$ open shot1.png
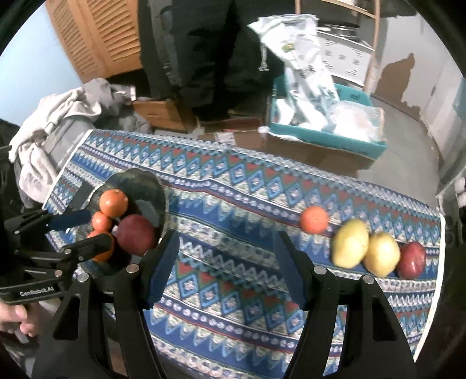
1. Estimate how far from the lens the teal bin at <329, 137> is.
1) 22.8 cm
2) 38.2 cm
2
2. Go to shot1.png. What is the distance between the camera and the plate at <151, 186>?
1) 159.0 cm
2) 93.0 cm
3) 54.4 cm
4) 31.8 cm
4
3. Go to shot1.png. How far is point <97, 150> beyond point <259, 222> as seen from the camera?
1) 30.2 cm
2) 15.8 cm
2
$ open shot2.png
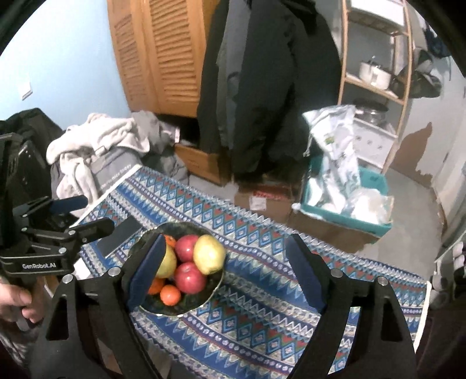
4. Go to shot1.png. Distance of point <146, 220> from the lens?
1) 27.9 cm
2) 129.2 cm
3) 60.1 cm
1
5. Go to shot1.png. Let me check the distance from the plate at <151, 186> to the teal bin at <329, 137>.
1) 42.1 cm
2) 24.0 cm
1
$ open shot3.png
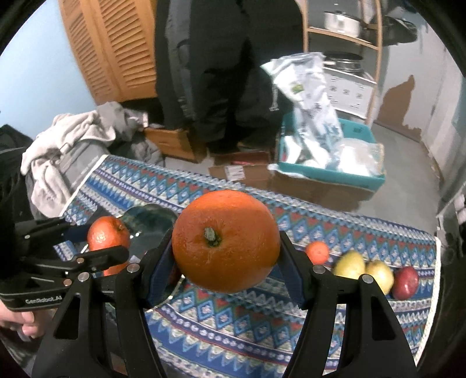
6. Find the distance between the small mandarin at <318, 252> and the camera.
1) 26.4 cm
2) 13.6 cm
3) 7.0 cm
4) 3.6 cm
1
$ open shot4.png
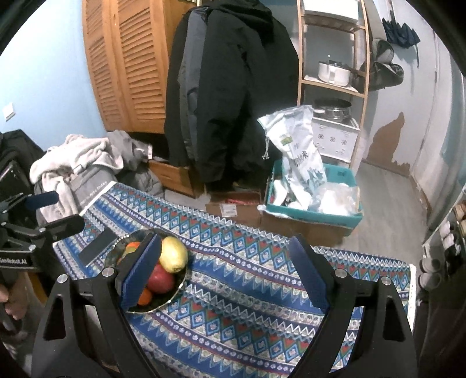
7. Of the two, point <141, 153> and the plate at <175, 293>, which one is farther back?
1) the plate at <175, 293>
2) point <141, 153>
2
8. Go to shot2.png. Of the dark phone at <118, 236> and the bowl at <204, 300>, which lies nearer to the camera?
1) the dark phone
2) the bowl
2
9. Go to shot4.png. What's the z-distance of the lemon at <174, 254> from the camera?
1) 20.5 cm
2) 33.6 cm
2
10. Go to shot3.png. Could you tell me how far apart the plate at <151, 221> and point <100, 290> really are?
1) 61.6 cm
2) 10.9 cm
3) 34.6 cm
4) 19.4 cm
3
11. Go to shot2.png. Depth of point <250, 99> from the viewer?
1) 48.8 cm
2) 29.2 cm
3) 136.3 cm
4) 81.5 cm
1
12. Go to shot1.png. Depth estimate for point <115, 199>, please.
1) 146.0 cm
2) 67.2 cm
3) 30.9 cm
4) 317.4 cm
3
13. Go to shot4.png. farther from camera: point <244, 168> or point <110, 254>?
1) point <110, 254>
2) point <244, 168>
2
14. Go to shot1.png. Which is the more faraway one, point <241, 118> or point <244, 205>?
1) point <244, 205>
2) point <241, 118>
2
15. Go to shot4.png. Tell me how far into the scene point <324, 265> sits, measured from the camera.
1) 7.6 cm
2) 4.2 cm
1
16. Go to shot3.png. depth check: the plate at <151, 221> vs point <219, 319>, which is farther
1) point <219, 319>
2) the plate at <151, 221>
2
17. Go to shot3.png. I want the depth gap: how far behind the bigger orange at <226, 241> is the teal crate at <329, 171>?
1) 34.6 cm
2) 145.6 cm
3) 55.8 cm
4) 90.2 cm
1
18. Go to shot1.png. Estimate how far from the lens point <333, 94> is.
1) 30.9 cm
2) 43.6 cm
2
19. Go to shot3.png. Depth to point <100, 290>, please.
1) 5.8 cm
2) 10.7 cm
1
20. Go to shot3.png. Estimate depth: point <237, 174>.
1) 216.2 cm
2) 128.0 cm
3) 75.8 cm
3
